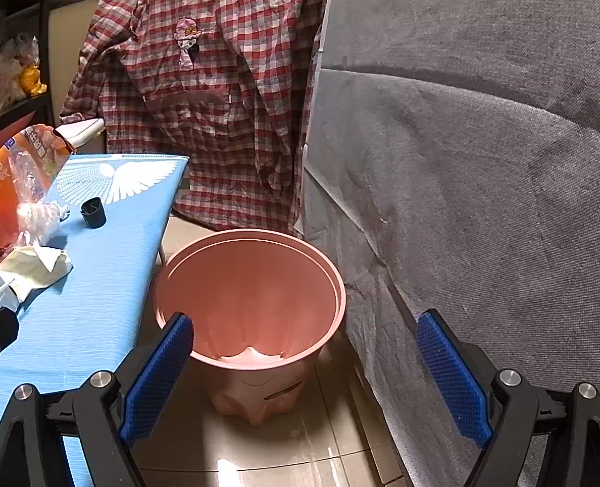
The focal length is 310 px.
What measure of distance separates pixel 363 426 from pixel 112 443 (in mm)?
563

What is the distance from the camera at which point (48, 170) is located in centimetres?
32.4

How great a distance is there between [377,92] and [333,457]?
561 millimetres

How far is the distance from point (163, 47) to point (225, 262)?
2.169ft

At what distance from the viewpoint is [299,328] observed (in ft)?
1.75

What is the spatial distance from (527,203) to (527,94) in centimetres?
6.1

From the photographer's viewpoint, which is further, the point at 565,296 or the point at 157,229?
the point at 157,229

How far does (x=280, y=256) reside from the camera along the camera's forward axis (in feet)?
1.63

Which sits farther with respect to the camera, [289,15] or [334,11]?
[289,15]

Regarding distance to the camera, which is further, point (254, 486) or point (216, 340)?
point (216, 340)

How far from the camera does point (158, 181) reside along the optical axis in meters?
0.50

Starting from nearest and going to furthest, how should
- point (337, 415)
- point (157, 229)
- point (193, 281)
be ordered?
point (157, 229)
point (193, 281)
point (337, 415)

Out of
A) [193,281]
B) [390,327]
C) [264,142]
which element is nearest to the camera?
[390,327]

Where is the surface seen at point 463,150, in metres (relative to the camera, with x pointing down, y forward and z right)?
(-0.063, 0.182, 0.110)

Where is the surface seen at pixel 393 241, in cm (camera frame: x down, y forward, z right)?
(-0.1, 29.4, 9.1)

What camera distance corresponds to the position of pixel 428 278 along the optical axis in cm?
23.5

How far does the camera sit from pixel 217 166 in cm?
84.2

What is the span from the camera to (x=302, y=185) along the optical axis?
60.1 centimetres

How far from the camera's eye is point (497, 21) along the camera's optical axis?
0.403 feet

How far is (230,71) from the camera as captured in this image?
66.3cm

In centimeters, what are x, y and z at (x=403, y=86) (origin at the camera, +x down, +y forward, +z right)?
(-14.4, 24.7, 9.5)

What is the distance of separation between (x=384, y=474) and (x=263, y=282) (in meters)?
0.41

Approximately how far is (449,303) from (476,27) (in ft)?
0.64
